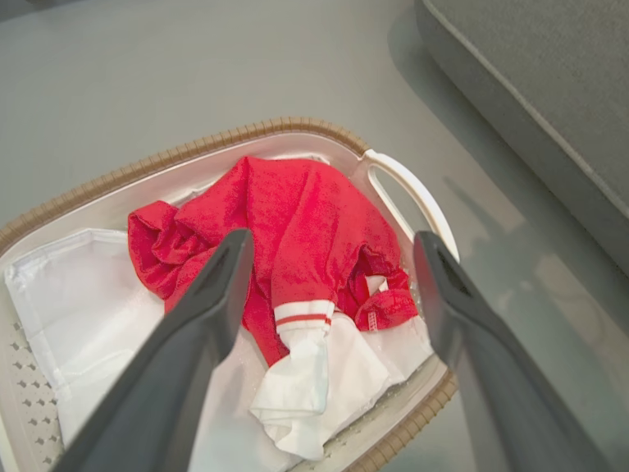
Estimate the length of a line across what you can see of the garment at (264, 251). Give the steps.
True span ≈ 15.8 cm
Edge pixels: (226, 173), (324, 373)
Span in pixels = √((324 - 226)² + (373 - 173)²) = 223 px
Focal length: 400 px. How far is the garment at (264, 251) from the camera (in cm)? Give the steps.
Depth = focal length · true span / span in pixels = 400 · 15.8 / 223 = 28.3 cm
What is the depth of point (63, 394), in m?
0.28
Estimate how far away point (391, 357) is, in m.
0.29
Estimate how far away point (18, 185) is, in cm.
40.3
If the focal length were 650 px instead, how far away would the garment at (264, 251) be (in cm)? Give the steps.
Depth = focal length · true span / span in pixels = 650 · 15.8 / 223 = 46.1 cm
